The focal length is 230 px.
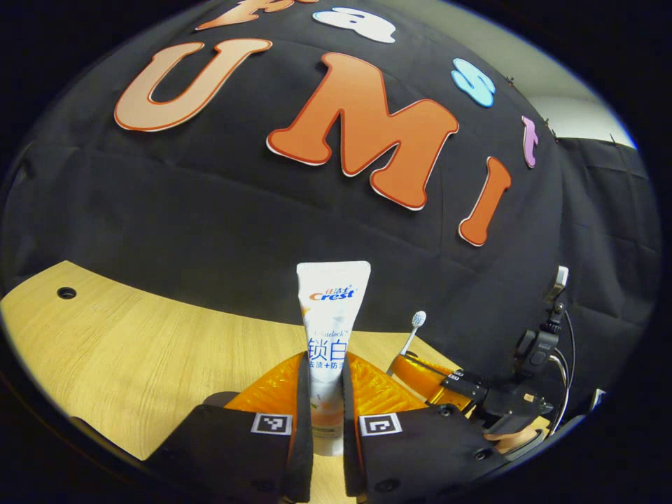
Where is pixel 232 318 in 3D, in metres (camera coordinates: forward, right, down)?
(0.476, -0.247, 0.180)

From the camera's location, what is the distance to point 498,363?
0.586 metres

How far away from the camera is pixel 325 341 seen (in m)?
0.115

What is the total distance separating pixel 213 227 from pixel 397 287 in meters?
0.484

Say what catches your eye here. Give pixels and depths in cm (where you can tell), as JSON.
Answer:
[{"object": "white toothpaste tube", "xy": [330, 315], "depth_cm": 11.7}, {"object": "toothbrush", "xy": [416, 323]}, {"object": "wooden desktop", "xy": [143, 356]}]

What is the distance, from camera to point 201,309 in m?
0.447

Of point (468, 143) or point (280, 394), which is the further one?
point (468, 143)

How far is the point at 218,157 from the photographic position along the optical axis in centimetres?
33.4

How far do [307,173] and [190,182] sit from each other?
8.93 inches

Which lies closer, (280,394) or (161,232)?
(280,394)

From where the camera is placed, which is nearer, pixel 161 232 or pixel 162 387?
pixel 162 387

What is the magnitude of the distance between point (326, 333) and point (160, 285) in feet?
1.588

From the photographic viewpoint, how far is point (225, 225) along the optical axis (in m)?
0.393

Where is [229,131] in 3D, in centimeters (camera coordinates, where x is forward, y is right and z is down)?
(31.9, -19.0, -25.1)

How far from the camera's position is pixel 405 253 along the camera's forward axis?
552 millimetres

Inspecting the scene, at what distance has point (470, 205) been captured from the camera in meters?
0.564

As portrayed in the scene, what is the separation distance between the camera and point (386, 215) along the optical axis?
493mm

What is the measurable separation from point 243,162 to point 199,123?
133 mm
